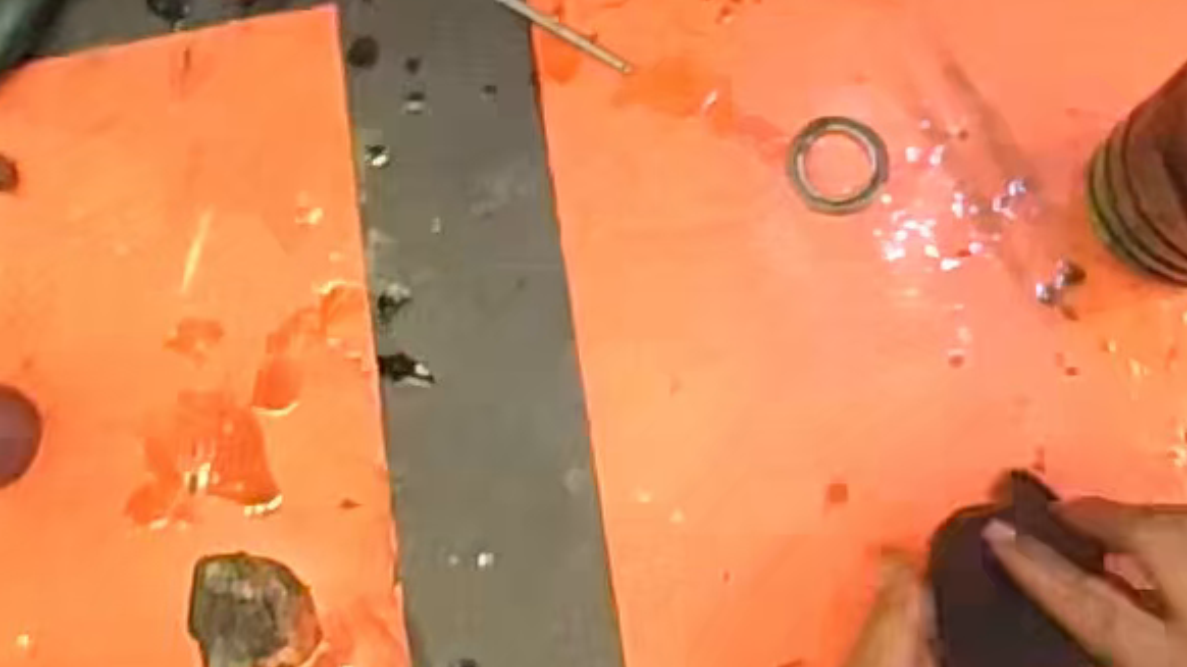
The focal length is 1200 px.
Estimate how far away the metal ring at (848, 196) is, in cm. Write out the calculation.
Edges: (784, 166), (890, 166)
True size ≈ 5.2 cm
Apparent size = 890 − 784 = 106 px
Distance = focal length × true size ÷ apparent size = 1200 × 5.2 ÷ 106 = 58.9 cm
